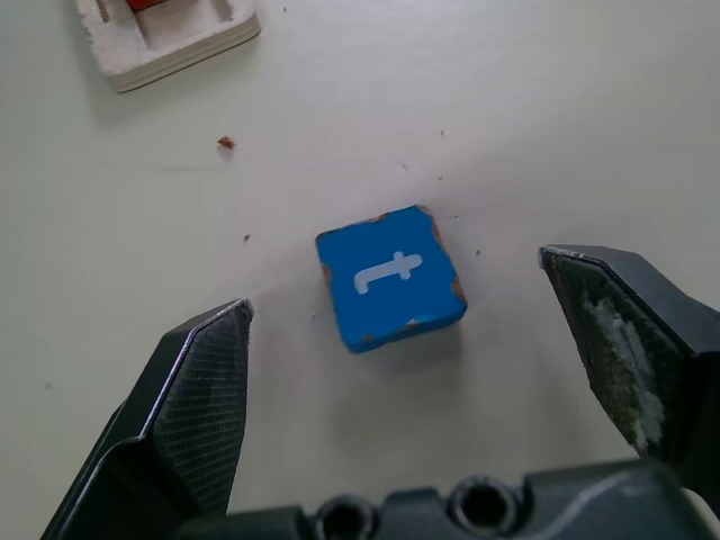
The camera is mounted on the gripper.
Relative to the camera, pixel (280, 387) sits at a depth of 112 millimeters.
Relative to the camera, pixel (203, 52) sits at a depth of 149 millimeters.
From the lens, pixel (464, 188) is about 129 millimeters away.
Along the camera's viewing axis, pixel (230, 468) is 80 millimeters out.
